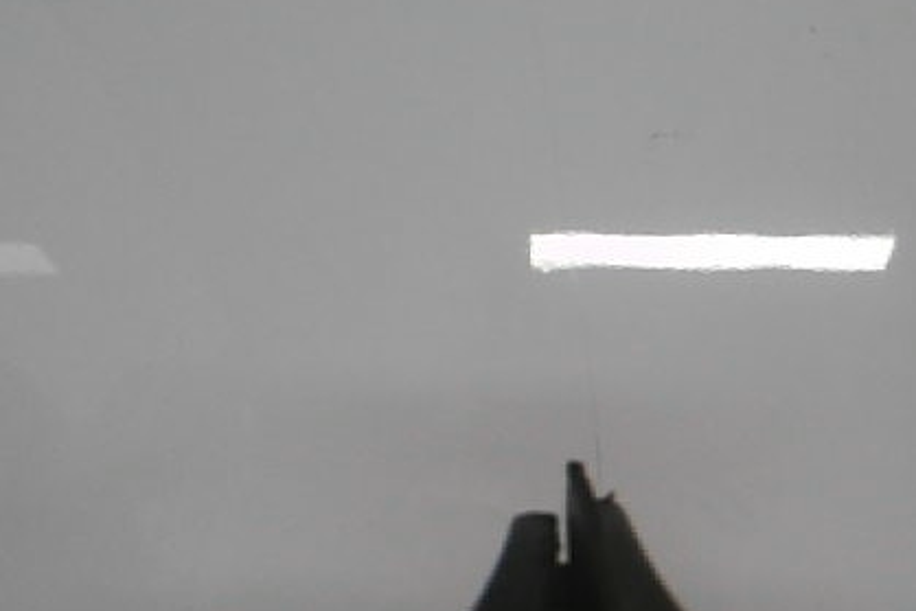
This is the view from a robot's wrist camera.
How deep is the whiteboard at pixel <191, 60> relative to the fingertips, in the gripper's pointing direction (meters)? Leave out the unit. 0.232
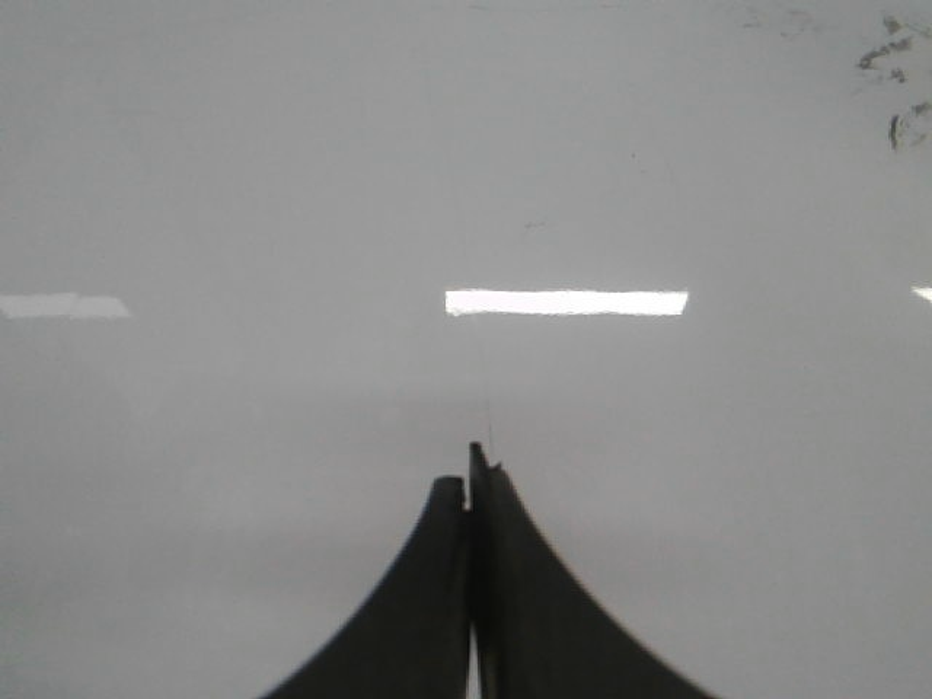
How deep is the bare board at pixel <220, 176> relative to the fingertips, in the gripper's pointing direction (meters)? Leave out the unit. 0.232
